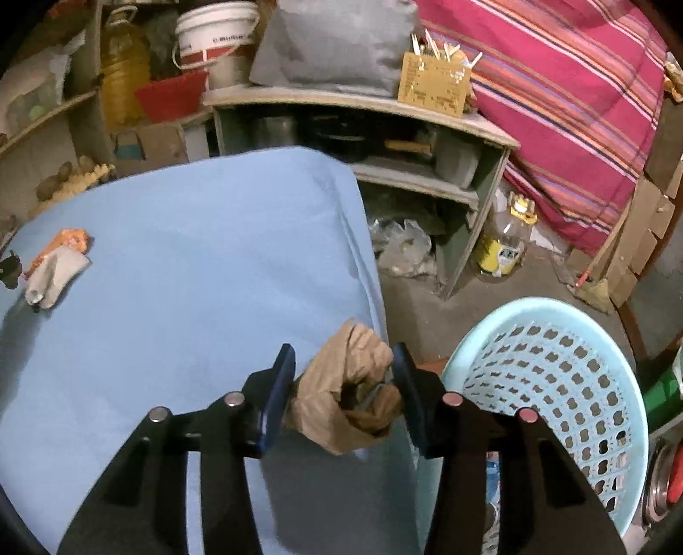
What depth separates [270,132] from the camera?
2.189 ft

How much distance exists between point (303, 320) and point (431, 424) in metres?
0.115

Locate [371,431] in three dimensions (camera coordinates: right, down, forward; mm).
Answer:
(12, 59, 90)

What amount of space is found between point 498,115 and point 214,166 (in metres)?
0.900

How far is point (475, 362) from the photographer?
0.461 ft

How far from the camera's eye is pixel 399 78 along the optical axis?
496 millimetres

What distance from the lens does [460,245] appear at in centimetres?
73.9

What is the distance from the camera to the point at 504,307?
0.162 metres

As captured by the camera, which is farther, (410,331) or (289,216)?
(410,331)

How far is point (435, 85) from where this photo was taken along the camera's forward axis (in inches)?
17.57

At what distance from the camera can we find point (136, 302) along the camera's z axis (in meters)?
0.167

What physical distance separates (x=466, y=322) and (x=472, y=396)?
59.6cm

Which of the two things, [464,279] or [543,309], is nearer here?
[543,309]

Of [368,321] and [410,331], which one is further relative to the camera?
[410,331]

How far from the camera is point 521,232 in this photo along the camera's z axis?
0.787 metres

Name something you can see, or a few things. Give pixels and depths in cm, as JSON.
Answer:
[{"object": "scrunched brown paper ball", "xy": [348, 398], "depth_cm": 10.1}]

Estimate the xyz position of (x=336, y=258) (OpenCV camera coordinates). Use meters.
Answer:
(-0.004, -0.015, 0.210)

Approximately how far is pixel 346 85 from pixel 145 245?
0.598 m
